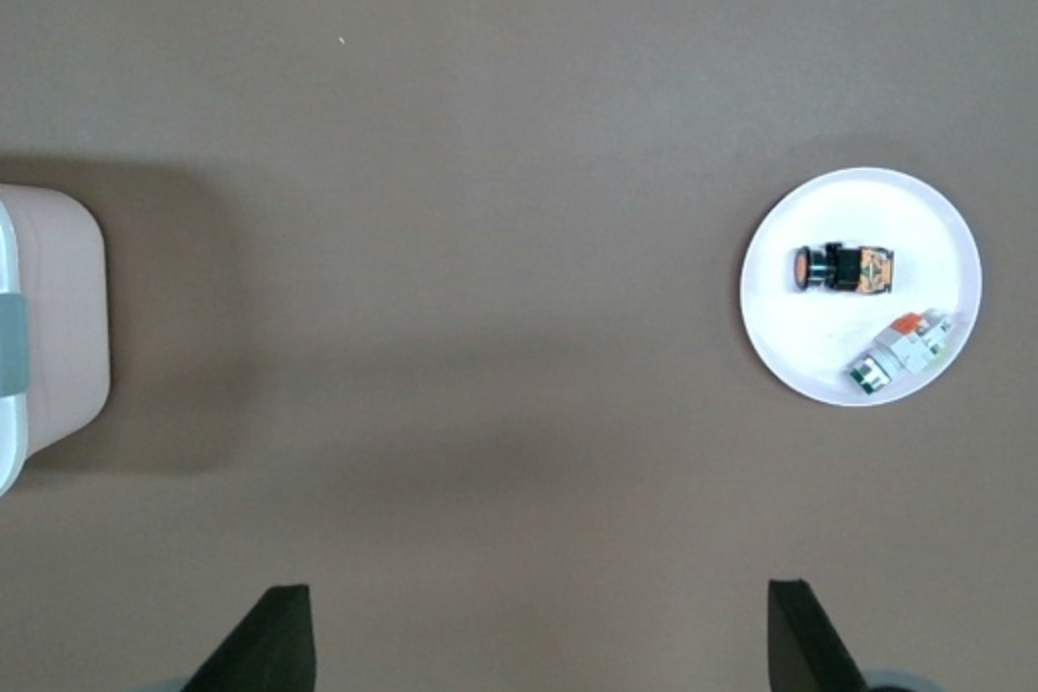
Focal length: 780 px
Q: Looking at the picture, what's the actual width of the plate? No need to be exact.
A: ~19 cm
Q: Find the distance between the plate and the camera. No need to be exact.
A: ~61 cm
